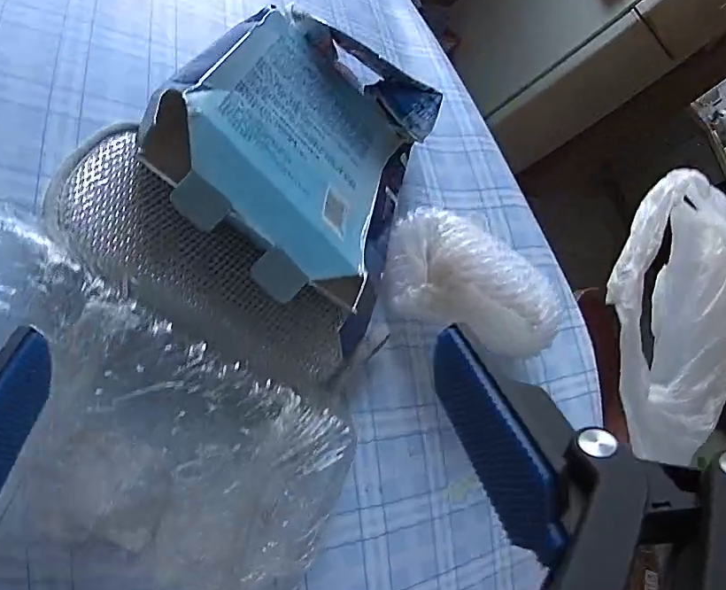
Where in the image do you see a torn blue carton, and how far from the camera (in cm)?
[279, 151], 23.7 cm

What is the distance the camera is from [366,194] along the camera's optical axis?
292 mm

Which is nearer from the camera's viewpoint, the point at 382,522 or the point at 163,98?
the point at 163,98

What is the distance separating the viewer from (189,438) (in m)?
0.174

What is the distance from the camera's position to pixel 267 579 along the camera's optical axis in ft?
0.605

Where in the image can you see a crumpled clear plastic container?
[156, 436]

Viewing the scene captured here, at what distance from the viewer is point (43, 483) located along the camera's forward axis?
5.56 inches

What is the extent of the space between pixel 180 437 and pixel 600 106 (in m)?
1.863

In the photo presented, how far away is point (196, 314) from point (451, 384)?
0.116 m

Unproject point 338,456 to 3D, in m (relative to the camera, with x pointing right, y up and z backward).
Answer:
(-0.008, -0.065, -0.214)

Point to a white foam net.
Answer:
(465, 276)

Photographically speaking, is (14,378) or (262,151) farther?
(262,151)

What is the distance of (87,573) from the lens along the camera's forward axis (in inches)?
6.48

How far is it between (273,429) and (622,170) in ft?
11.354

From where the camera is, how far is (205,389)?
0.593 feet

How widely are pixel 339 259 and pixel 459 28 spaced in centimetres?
168.4

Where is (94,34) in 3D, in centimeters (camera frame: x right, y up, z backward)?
(-13.7, 13.3, -23.5)

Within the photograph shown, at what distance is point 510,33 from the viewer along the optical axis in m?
1.523

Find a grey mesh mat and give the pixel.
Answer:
(103, 205)

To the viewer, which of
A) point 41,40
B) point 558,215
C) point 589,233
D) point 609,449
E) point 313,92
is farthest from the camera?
point 589,233

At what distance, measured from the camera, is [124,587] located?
172mm
